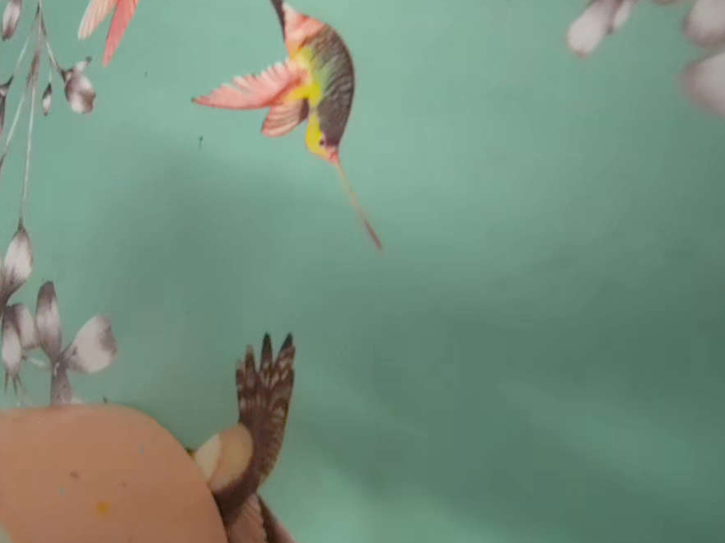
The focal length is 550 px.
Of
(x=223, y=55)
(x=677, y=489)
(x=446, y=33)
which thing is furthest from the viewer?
(x=223, y=55)

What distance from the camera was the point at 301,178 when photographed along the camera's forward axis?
152 millimetres

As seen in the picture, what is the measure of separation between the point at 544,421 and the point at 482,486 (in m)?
0.018

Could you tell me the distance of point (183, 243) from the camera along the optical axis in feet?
0.527

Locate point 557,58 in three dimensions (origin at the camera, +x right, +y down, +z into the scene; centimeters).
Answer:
(3.9, -4.3, 13.8)

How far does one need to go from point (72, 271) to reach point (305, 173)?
90 mm

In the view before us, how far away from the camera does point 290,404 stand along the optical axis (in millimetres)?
143

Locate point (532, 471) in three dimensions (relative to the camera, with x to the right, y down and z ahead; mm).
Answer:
(32, 38, 127)

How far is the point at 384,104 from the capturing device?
0.148m

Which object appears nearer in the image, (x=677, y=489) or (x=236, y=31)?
(x=677, y=489)

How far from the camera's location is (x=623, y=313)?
127 millimetres

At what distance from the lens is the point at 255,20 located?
164 millimetres

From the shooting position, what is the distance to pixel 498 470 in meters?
0.128

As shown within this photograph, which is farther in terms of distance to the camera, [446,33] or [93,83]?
[93,83]

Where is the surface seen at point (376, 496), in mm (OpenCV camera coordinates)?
(2, 49, 134)

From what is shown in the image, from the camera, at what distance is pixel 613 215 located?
0.130 m

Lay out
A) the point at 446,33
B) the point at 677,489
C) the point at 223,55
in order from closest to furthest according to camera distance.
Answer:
1. the point at 677,489
2. the point at 446,33
3. the point at 223,55

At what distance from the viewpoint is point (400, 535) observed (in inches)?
5.17

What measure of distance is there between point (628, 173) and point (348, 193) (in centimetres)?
5.7

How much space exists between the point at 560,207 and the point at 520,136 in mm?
17

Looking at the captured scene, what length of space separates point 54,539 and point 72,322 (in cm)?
9.2

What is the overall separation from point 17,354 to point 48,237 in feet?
0.138

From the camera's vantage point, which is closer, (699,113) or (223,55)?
(699,113)
